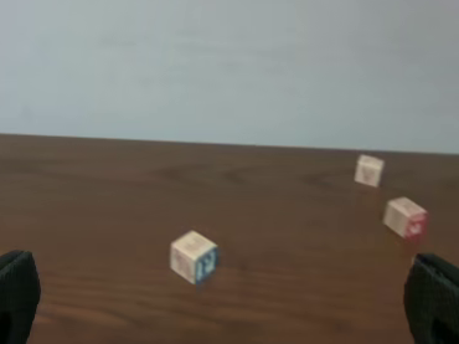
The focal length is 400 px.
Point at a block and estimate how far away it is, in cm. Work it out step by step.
Position in the image: (195, 250)
Edge pixels: (172, 243), (213, 270)
Size in the image = sqrt((213 - 172)^2 + (270 - 243)^2) = 49 px
True size: about 4.7 cm
Distance = focal length * true size / size in the image = 400 * 4.7 / 49 = 38.4 cm
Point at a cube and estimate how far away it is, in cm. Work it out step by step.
Position in the image: (405, 212)
Edge pixels: (387, 206), (423, 230)
Size in the image = sqrt((423 - 387)^2 + (230 - 206)^2) = 43 px
True size: about 4.6 cm
Distance = focal length * true size / size in the image = 400 * 4.6 / 43 = 42.8 cm
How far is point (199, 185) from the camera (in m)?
0.526
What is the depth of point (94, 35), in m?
0.604
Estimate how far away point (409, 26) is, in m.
0.608
